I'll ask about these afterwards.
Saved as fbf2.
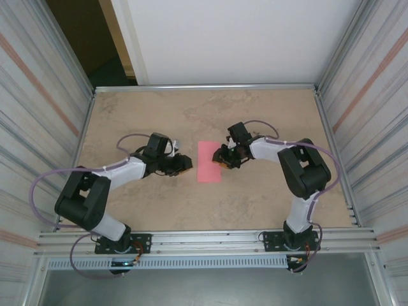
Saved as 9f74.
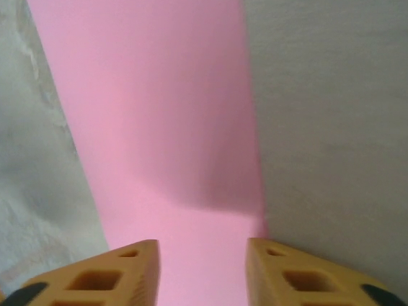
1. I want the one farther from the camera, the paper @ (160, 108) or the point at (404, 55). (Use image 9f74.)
paper @ (160, 108)
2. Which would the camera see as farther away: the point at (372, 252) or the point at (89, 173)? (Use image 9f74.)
point at (89, 173)
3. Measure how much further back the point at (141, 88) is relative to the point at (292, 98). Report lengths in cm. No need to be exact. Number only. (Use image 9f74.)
3
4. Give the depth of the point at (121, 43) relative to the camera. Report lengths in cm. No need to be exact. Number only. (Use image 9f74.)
10
